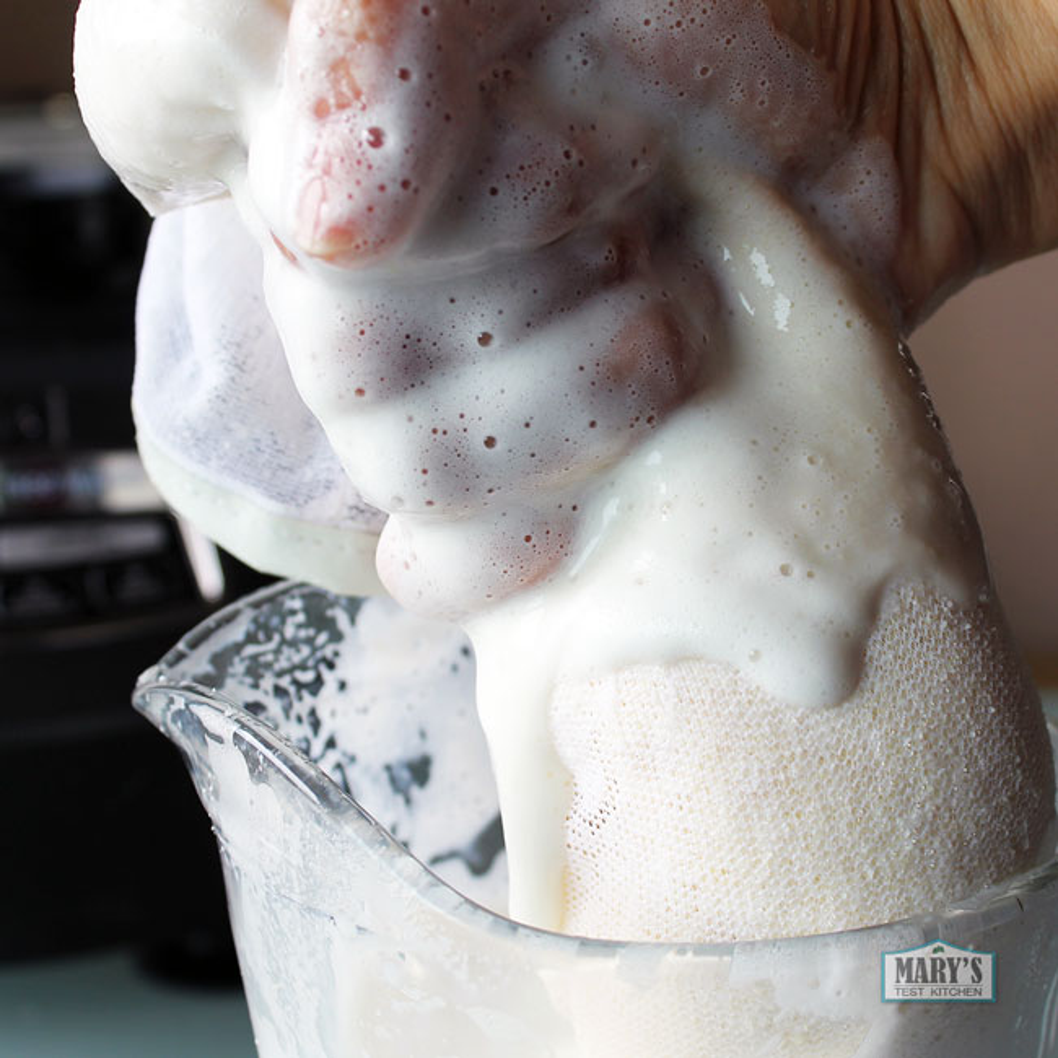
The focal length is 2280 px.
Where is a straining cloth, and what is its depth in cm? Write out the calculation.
Location: (240, 412)
Edges: (158, 220), (311, 581)
Apparent size = √((311 − 158)² + (581 − 220)²) = 392 px
True size ≈ 7.5 cm
Distance from the camera = focal length × true size ÷ apparent size = 2280 × 7.5 ÷ 392 = 43.6 cm
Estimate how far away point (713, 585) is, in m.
0.358
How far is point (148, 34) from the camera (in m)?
0.343
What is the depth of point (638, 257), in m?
0.356
